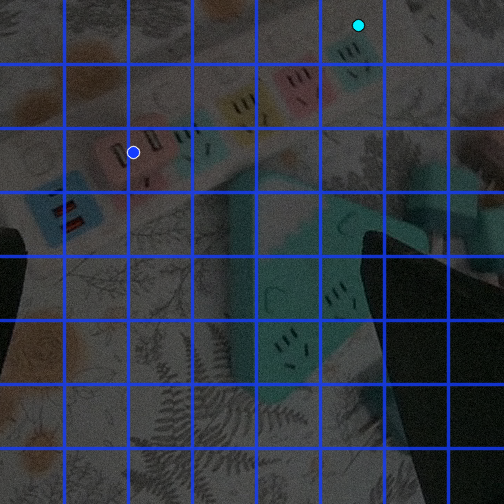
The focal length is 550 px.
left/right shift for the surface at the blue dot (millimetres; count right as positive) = -29
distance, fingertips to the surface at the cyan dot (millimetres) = 271
